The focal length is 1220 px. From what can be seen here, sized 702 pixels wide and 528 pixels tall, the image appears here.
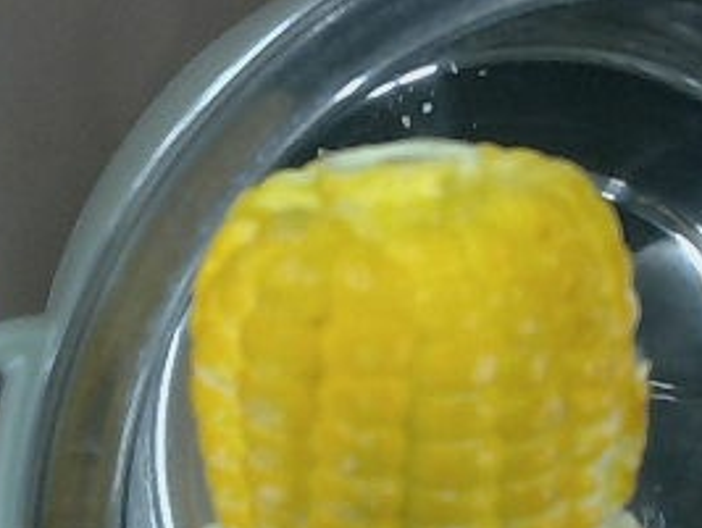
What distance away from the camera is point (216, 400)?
0.134m

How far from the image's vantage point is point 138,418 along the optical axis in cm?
20.6

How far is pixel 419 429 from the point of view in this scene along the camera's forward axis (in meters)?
0.125

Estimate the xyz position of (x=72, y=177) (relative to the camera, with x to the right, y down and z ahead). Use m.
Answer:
(-0.074, -0.023, 0.319)

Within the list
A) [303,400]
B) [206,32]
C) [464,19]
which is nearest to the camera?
[303,400]

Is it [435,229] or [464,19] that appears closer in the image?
[435,229]

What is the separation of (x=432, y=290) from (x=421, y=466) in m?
0.018

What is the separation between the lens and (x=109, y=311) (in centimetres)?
19.1

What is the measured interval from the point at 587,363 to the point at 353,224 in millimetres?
29

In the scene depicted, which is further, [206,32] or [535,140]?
[206,32]

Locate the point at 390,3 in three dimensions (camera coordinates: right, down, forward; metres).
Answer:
(0.006, -0.041, 0.192)

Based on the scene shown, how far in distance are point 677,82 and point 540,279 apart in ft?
0.511

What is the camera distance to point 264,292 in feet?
0.422

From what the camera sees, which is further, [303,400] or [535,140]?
[535,140]

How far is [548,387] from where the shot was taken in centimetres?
12.8

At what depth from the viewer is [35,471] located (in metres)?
0.198

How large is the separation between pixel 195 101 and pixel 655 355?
0.584ft

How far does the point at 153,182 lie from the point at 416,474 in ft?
0.261

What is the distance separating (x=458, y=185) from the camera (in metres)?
0.133

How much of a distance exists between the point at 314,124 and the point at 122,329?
0.045 metres

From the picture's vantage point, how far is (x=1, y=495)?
0.652ft

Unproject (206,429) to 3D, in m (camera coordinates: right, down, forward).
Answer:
(-0.016, 0.019, 0.138)

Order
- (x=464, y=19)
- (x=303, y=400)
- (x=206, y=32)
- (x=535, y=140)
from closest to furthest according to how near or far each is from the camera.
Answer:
(x=303, y=400) → (x=464, y=19) → (x=535, y=140) → (x=206, y=32)
